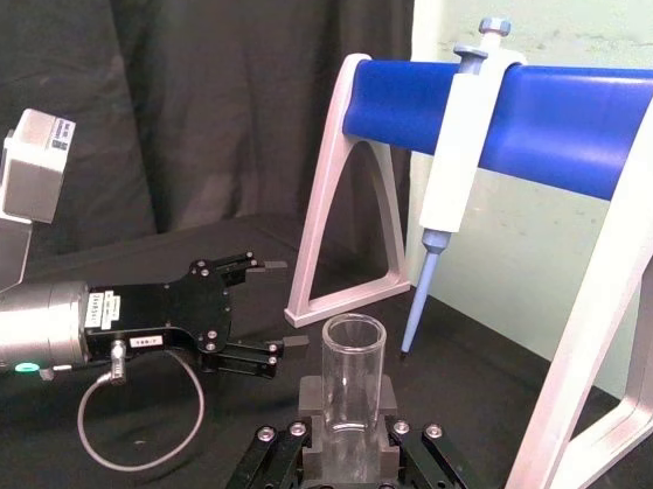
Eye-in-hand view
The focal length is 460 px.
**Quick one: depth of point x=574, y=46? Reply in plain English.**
Relative to the camera, point x=574, y=46 sits at a depth of 63.4 cm.

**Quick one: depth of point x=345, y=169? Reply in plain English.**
From the lens, point x=345, y=169 is about 88.1 cm away.

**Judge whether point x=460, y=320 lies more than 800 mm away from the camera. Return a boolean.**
False

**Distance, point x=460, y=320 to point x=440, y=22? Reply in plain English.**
From point x=460, y=320 to point x=440, y=22 it is 53.9 cm.

